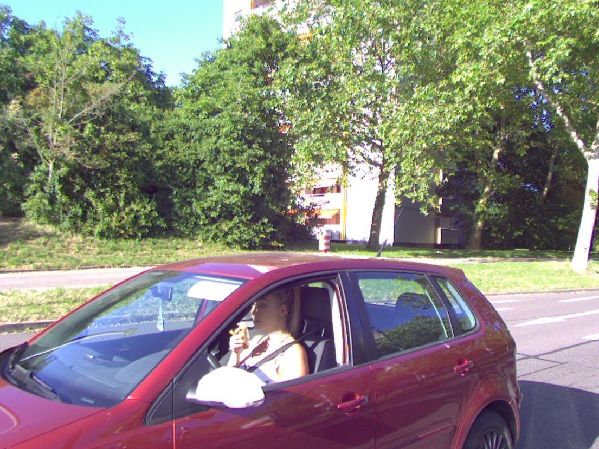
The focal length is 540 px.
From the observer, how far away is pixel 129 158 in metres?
20.9

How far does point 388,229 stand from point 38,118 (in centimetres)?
3063

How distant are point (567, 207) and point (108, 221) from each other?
3788 cm

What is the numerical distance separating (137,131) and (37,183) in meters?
4.09

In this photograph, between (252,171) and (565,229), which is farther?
(565,229)

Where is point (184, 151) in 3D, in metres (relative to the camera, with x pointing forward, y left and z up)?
(22.16, 4.80, 2.89)

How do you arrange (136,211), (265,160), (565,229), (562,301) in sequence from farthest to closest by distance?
(565,229)
(265,160)
(136,211)
(562,301)

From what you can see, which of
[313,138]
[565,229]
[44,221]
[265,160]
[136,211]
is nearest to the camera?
[44,221]

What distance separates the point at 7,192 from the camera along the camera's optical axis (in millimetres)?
19025

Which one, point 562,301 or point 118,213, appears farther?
point 118,213

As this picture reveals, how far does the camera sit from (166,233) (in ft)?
69.8

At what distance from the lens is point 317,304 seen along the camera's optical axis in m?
4.13

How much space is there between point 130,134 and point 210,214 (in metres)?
4.42

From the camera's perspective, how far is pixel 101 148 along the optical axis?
66.8 feet

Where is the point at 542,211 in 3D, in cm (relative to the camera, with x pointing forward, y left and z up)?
(4148, -1829, 90)

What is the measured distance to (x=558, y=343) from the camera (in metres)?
8.59

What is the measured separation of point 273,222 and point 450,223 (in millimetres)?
32649

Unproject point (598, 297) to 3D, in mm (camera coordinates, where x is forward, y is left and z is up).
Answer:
(16033, -8712, -2072)

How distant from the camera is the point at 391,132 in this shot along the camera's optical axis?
21.8 m

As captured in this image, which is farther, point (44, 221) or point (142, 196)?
point (142, 196)

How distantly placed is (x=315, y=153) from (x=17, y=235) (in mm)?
11243

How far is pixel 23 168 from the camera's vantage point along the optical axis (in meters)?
19.4

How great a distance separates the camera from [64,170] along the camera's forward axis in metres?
19.1
